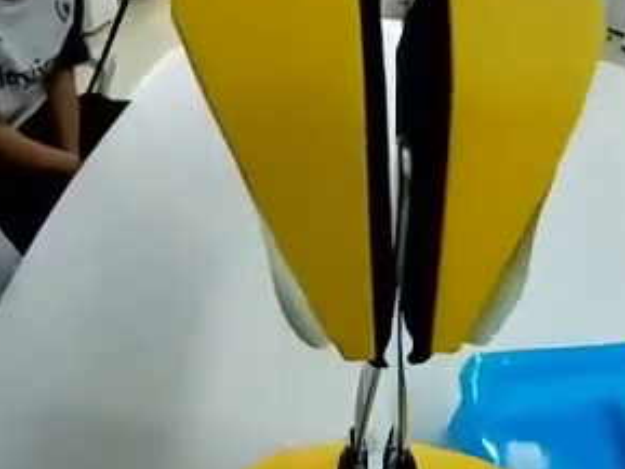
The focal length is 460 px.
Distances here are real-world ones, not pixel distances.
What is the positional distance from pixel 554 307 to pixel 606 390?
0.246ft

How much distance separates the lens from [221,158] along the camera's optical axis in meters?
0.36

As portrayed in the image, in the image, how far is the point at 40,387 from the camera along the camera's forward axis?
205 millimetres

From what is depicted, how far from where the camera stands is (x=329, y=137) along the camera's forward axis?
1.88 inches

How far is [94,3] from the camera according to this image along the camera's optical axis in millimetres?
2750

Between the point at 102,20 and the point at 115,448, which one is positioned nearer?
the point at 115,448

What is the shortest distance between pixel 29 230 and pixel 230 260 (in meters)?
0.60

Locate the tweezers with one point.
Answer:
[403,379]

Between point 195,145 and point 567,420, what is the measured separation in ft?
1.11

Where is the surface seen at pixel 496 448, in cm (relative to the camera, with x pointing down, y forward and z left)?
(10.3, 18.8, -8.4)

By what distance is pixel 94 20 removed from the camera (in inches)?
111.36

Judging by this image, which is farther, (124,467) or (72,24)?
(72,24)

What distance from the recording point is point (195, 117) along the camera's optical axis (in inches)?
16.16

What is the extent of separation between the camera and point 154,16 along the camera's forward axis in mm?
3080

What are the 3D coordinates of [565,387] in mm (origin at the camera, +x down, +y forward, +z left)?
(74, 184, -118)

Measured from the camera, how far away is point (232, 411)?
0.21m

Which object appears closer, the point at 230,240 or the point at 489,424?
the point at 489,424

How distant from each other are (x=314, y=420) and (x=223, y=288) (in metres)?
0.10
